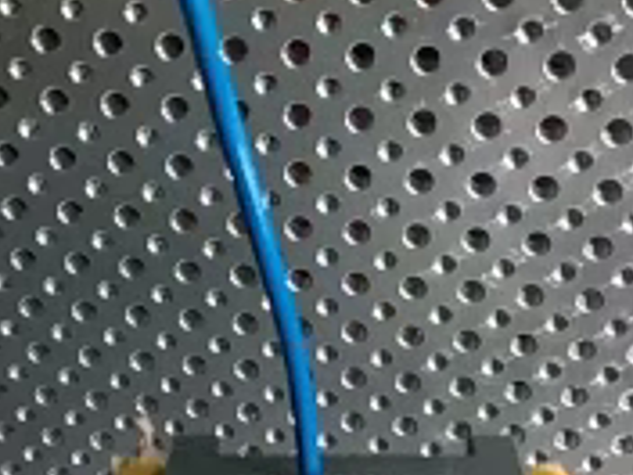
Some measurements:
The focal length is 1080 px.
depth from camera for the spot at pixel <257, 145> 358 millimeters.
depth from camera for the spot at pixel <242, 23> 340 millimeters.
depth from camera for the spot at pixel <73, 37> 350 millimeters.
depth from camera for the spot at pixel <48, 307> 399 millimeters.
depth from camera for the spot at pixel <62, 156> 374 millimeters.
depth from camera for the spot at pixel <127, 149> 365 millimeters.
